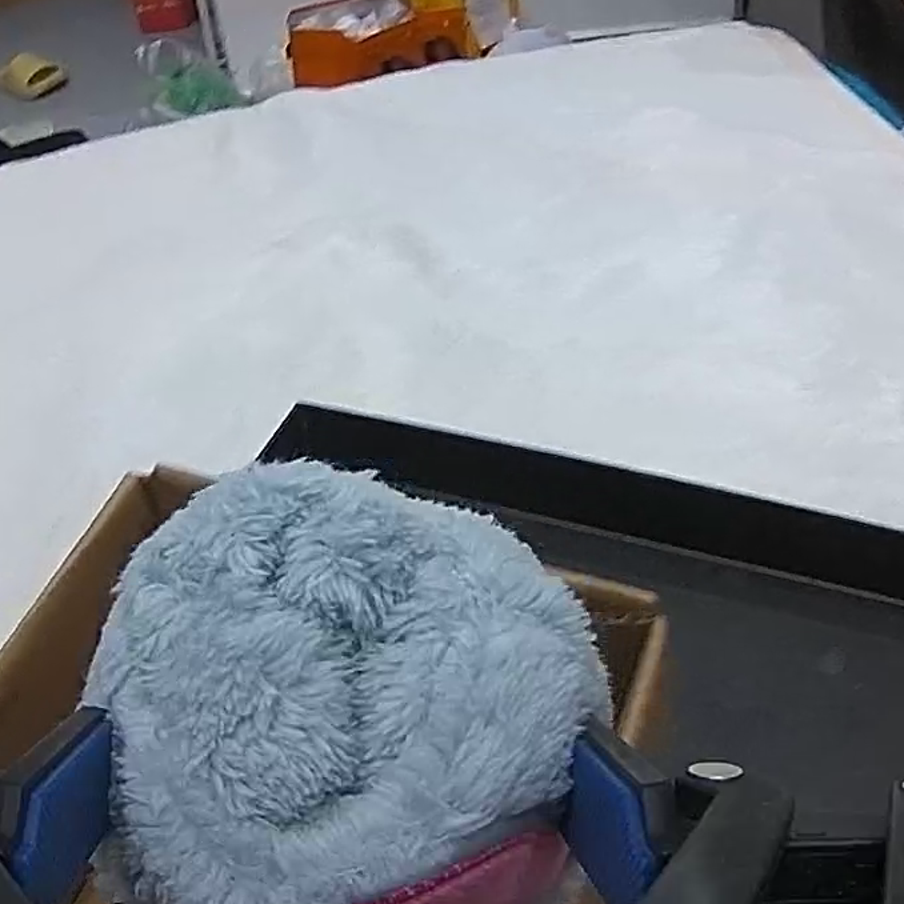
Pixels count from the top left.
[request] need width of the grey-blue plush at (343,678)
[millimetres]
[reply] 64
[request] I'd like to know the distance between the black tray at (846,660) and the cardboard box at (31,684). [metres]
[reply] 0.267
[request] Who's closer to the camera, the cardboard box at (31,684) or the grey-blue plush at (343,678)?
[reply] grey-blue plush
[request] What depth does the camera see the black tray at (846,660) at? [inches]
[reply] 12.3
